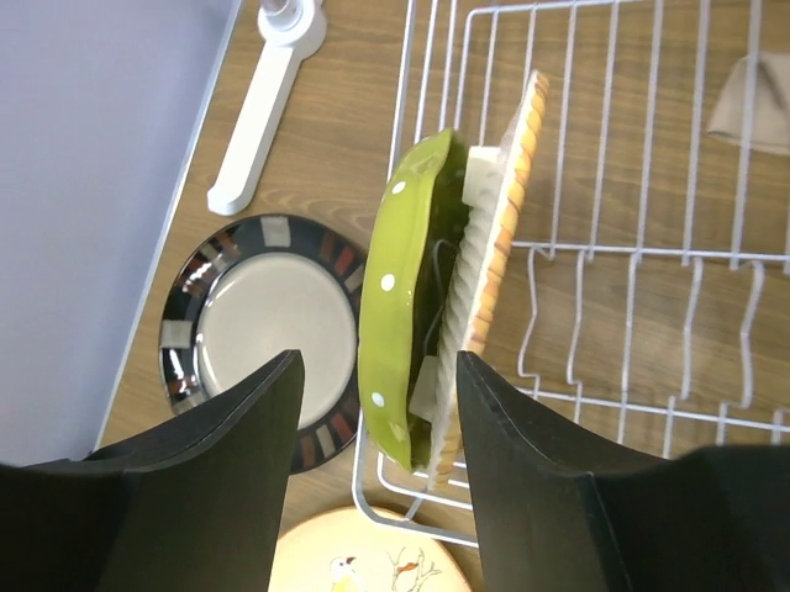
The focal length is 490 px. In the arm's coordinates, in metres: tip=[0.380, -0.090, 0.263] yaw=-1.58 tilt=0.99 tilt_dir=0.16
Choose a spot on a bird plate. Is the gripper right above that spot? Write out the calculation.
Bird plate: pixel (372, 570)
Going straight down, the gripper lands at: (417, 358)
Error right in the image ≈ -0.082 m
Error up in the image ≈ -0.175 m
Image right, in the arm's axes = (cos(yaw), sin(yaw)) = (cos(-1.58), sin(-1.58)) = (-0.009, -1.000)
Image up, in the arm's axes = (-sin(yaw), cos(yaw)) = (1.000, -0.009)
Move = error right * image right + error up * image up = -0.082 * (-0.009, -1.000) + (-0.175) * (1.000, -0.009) = (-0.174, 0.084) m
Target = tip + move = (0.380, -0.090) + (-0.174, 0.084) = (0.206, -0.006) m
Distance to move = sqrt((-0.174)^2 + 0.084^2) = 0.193 m
Lined up (within 0.02 m)? 0.193 >= 0.02, so no
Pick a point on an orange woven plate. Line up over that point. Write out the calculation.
Orange woven plate: pixel (482, 278)
Going straight down, the gripper lands at: (417, 358)
Error right in the image ≈ 0.029 m
Error up in the image ≈ 0.030 m
Image right, in the arm's axes = (cos(yaw), sin(yaw)) = (cos(-1.58), sin(-1.58)) = (-0.009, -1.000)
Image up, in the arm's axes = (-sin(yaw), cos(yaw)) = (1.000, -0.009)
Move = error right * image right + error up * image up = 0.029 * (-0.009, -1.000) + 0.030 * (1.000, -0.009) = (0.030, -0.029) m
Target = tip + move = (0.380, -0.090) + (0.030, -0.029) = (0.410, -0.119) m
Distance to move = sqrt(0.030^2 + (-0.029)^2) = 0.042 m
Lined up before the move (within 0.02 m)? 0.042 >= 0.02, so no
